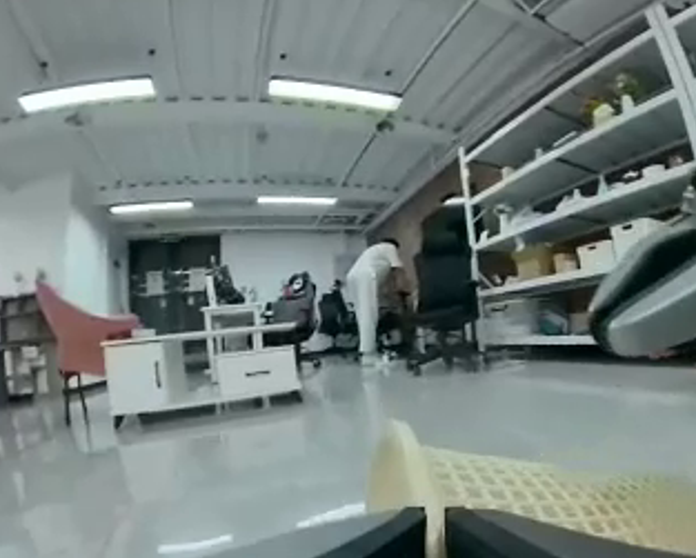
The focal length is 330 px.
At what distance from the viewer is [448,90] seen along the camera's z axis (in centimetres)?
350.8

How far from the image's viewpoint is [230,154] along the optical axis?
184.52 inches

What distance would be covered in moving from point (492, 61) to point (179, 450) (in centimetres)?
391.1

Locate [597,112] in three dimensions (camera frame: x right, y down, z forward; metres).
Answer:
(1.443, -1.116, 1.661)

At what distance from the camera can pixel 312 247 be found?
20.216 feet

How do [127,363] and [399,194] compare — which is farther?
[399,194]

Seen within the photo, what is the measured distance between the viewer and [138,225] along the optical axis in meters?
5.673

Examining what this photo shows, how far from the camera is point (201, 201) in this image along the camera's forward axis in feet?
18.160

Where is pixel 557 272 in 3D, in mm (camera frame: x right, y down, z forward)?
(1428, -92, 2051)

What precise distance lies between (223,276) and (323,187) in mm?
2800

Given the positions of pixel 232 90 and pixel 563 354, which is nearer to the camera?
pixel 563 354

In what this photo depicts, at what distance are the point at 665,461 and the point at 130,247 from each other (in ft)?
22.780

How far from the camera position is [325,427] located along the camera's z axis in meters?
1.198

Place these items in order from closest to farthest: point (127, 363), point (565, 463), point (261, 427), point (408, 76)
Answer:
1. point (565, 463)
2. point (261, 427)
3. point (127, 363)
4. point (408, 76)

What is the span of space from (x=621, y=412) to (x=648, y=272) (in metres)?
1.035

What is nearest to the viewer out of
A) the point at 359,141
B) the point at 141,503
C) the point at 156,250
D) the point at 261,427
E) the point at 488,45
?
the point at 141,503

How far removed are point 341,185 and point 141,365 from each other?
479.1cm

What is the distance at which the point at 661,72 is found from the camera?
1.457 m

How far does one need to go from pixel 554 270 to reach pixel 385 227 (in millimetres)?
4126

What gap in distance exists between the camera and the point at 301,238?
6.168 metres

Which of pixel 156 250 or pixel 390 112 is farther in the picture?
pixel 156 250

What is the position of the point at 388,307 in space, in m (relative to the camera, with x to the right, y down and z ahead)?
(0.486, 0.351, 4.152)

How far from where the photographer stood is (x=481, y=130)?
12.139ft
